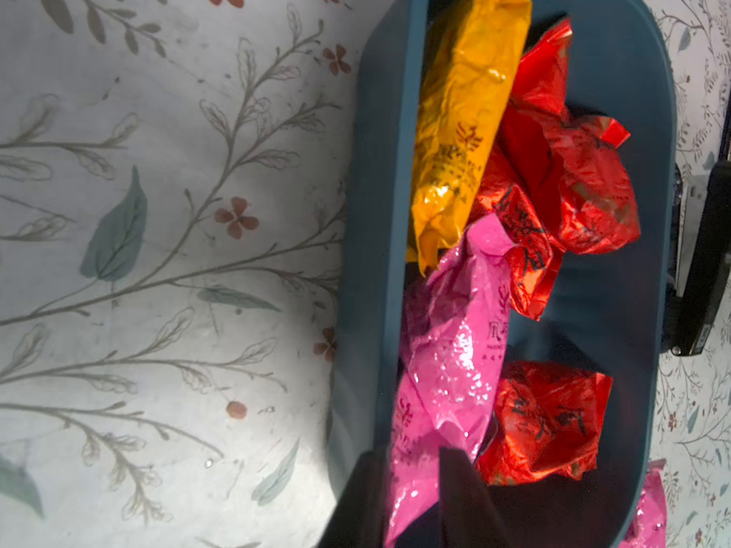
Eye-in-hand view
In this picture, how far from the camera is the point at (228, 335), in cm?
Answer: Roughly 14.7 cm from the viewpoint.
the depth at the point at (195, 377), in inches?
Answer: Somewhere near 5.6 in.
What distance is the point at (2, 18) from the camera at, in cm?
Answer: The camera is 11.3 cm from the point at (2, 18).
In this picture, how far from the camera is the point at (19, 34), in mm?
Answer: Its depth is about 115 mm.
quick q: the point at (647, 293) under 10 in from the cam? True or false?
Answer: true
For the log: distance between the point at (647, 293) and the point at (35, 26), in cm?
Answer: About 25.7 cm, straight-line.
